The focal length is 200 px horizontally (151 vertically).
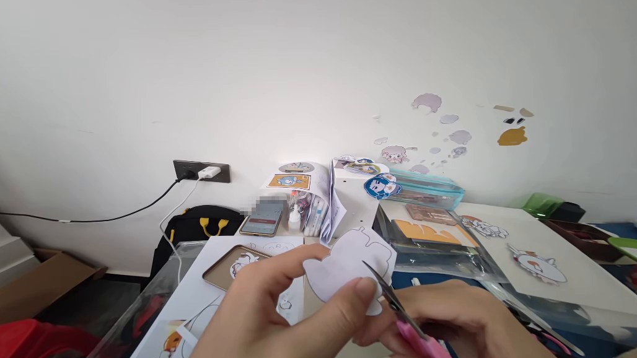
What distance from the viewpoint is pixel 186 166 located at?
596 mm

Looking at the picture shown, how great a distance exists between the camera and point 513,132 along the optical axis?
538 mm

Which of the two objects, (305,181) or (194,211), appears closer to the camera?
(305,181)

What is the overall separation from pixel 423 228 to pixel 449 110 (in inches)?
15.09

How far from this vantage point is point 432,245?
41.1 centimetres

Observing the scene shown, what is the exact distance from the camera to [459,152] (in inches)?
22.43

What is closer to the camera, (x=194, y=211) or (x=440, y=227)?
(x=440, y=227)

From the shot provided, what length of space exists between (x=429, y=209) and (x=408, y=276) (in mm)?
211

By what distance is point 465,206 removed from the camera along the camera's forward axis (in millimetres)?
617

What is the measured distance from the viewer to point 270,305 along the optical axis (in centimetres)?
9.8

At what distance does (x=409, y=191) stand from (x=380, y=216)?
0.121 meters

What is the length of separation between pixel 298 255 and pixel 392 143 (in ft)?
1.701

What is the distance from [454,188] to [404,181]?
132mm

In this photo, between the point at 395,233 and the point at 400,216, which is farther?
the point at 400,216

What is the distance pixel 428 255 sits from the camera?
1.301ft

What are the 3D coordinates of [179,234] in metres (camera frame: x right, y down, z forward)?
(-0.467, 0.249, 0.644)

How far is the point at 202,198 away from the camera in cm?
67.3

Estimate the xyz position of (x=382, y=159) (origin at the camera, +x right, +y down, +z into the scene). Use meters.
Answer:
(0.181, -0.074, 0.568)

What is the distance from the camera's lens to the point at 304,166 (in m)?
0.526

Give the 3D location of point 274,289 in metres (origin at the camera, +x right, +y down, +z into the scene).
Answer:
(-0.022, 0.072, 0.101)

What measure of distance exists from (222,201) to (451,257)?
25.82 inches
